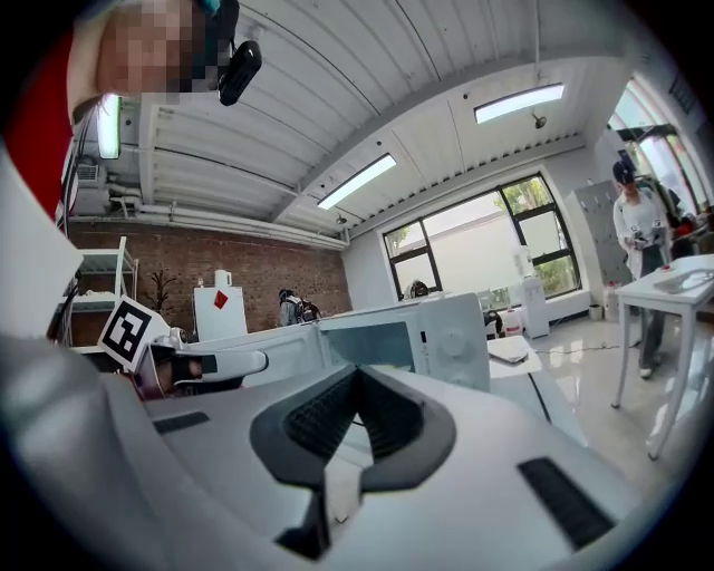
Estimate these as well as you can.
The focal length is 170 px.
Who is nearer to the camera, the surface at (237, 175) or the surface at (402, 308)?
the surface at (402, 308)
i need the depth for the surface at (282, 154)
1.50 metres
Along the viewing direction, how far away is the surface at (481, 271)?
2.46 metres
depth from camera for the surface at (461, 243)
2.64 metres
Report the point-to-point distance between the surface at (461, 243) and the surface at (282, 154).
2.98 metres
